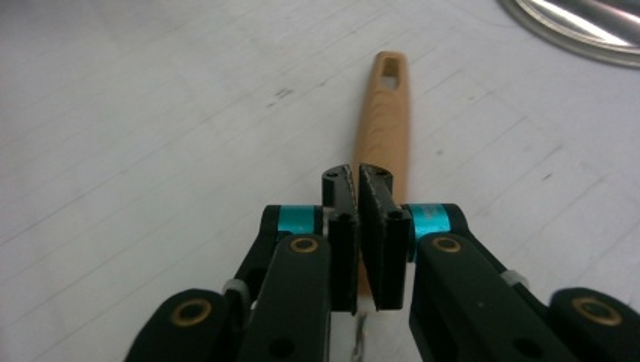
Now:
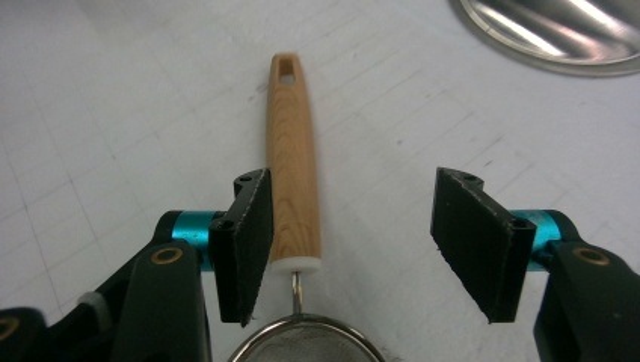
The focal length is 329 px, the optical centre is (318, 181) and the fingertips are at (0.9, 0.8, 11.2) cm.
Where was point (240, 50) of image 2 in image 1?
[259, 52]
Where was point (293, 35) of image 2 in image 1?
[316, 34]
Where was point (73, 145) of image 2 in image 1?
[82, 159]
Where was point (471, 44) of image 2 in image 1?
[520, 37]
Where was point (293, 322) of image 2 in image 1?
out of view
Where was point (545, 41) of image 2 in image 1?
[609, 32]
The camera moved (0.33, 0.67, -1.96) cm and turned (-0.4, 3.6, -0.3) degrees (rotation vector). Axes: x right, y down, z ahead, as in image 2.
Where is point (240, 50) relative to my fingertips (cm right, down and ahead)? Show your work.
In image 1: (259, 52)
Lens distortion: small
With the camera's turn undone = (259, 52) rotated by (0.4, -3.6, 0.3) degrees = (238, 47)
Shift in y = 47 - 50 = -3 px, too small to triangulate
Depth ≈ 20.7 cm
Right of the camera = (x - centre x) · depth / focal length = (240 - 318) · 20.7 / 329 = -4.9 cm
Down from the camera = (y - centre y) · depth / focal length = (50 - 181) · 20.7 / 329 = -8.2 cm
Offset = (right, down, depth) - fingertips = (-4.9, -8.2, 20.7) - (0.9, 0.8, 11.2) = (-5.8, -9.0, 9.5) cm
Between the fingers? no
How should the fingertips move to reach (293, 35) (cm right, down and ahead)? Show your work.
In image 1: (316, 34)
Lens distortion: small
With the camera's turn undone = (316, 34) rotated by (0.4, -3.6, 0.3) degrees = (296, 31)
Shift in y = 31 - 35 = -4 px, too small to triangulate
Depth ≈ 21.0 cm
Right of the camera = (x - centre x) · depth / focal length = (293 - 318) · 21.0 / 329 = -1.6 cm
Down from the camera = (y - centre y) · depth / focal length = (35 - 181) · 21.0 / 329 = -9.3 cm
Offset = (right, down, depth) - fingertips = (-1.6, -9.3, 21.0) - (0.9, 0.8, 11.2) = (-2.5, -10.1, 9.8) cm
Between the fingers? no
